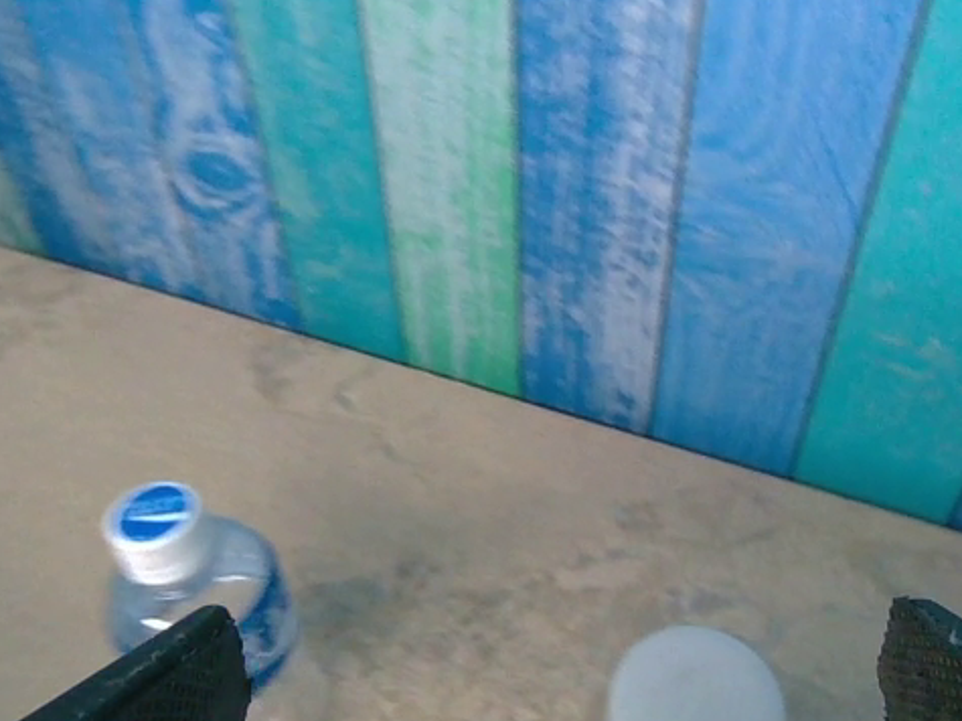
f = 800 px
When shrinking the frame from the left edge only, which survives the crop longest, the bottle located at x=187, y=582 or the white cap located at x=693, y=711?
Answer:
the white cap
In the image, which direction should the white cap located at x=693, y=711 be nudged to increase its distance from the bottle located at x=187, y=582, left or right?
Answer:
right
